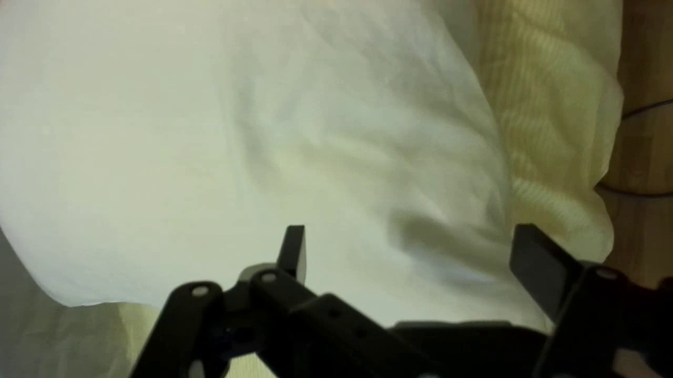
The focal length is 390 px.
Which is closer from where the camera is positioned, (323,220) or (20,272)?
(323,220)

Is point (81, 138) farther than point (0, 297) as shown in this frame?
No

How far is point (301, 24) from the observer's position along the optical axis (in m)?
0.21

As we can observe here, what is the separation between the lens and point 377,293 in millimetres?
235

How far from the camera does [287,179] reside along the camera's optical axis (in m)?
0.23

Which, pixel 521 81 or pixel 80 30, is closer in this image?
pixel 80 30

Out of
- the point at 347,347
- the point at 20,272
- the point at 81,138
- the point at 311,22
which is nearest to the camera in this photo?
the point at 347,347

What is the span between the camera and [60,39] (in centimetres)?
29.0

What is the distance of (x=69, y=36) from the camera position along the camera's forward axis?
11.19 inches

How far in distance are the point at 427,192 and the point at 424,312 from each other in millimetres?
73

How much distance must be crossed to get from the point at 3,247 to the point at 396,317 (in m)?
1.00

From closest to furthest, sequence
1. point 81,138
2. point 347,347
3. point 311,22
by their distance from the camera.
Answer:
1. point 347,347
2. point 311,22
3. point 81,138

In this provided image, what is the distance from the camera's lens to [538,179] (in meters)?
0.35

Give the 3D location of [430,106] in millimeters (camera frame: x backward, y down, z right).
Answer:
(-216, -48, 51)

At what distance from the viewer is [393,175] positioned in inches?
8.60

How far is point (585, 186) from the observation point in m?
0.44

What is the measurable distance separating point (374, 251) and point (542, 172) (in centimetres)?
21.5

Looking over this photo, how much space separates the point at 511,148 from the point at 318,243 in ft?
0.68

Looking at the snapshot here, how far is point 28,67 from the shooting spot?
1.034 ft

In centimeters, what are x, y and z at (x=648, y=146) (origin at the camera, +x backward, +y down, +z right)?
(-90.0, -10.4, 72.1)

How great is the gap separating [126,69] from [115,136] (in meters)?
0.05

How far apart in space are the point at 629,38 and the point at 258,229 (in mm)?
1029

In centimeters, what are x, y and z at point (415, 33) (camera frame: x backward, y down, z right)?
(-21.0, -8.6, 4.2)
